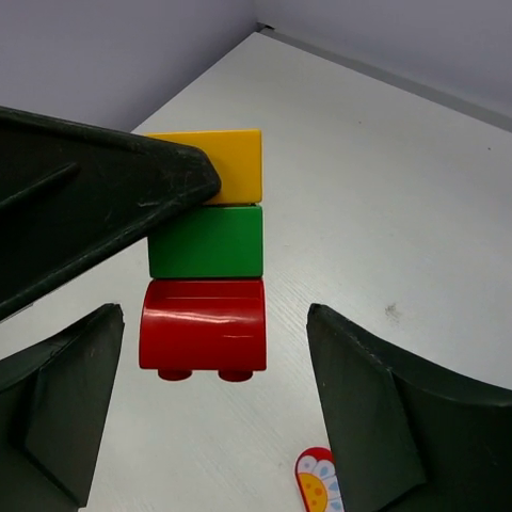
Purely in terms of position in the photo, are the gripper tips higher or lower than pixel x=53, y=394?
higher

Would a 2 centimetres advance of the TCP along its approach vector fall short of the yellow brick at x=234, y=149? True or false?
false

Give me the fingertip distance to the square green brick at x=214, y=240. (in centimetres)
4.4 centimetres

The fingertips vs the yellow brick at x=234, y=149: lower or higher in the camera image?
lower

